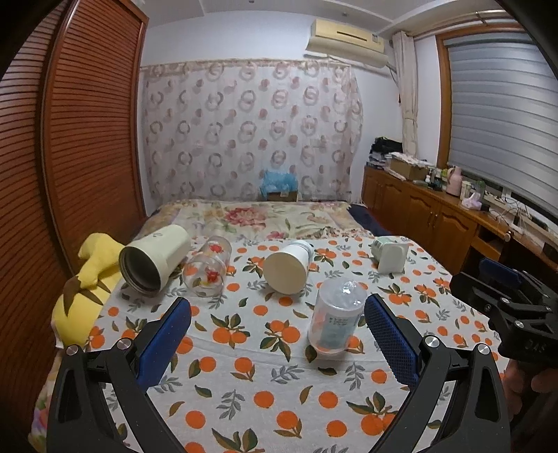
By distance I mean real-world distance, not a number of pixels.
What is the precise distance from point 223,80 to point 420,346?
2327 millimetres

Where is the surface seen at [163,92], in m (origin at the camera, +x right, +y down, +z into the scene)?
(-1.174, -1.476, 1.578)

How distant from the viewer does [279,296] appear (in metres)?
0.328

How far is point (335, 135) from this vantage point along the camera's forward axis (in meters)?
2.015

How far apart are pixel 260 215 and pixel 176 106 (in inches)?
59.86

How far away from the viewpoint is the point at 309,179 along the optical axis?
221.6cm

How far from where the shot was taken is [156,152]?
73.01 inches

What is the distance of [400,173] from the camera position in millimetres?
1672

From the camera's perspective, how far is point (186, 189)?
2083 millimetres

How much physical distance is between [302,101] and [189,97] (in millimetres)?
1148

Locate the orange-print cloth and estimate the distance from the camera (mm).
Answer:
(264, 368), 214 mm

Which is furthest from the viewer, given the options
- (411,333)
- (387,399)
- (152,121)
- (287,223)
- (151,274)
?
(152,121)

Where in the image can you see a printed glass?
(208,271)

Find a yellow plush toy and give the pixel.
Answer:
(87, 289)

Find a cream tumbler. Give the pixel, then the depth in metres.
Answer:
[153, 260], 0.272 metres

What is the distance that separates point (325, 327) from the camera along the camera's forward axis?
8.52 inches

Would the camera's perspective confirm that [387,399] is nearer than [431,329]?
Yes

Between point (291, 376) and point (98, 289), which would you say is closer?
point (291, 376)

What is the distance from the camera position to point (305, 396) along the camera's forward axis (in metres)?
0.182

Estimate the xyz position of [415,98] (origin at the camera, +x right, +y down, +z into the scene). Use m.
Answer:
(1.424, -1.448, 1.548)

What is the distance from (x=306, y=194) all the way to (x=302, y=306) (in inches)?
81.18

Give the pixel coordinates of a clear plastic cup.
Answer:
(336,316)

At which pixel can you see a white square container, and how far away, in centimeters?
[390,253], 37.1 centimeters
